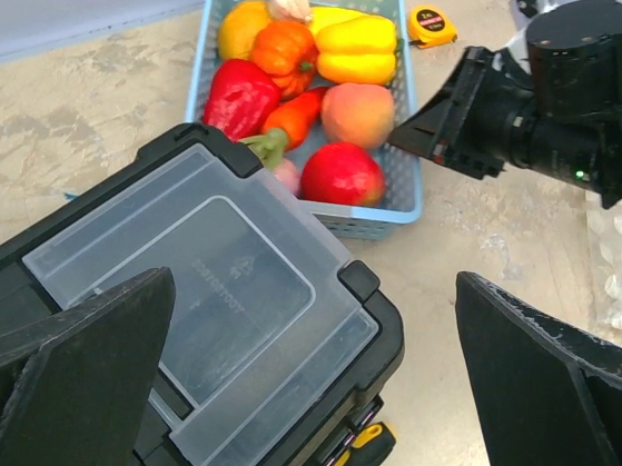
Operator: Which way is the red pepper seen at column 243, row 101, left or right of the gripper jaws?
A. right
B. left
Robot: B. left
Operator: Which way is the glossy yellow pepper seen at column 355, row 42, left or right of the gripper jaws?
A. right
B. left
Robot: A. right
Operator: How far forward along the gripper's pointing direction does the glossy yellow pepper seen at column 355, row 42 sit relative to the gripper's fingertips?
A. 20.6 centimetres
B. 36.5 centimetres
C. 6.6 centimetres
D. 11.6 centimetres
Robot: B. 36.5 centimetres
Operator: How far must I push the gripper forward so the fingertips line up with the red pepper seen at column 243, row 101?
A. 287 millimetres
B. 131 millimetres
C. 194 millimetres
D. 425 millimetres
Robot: A. 287 millimetres
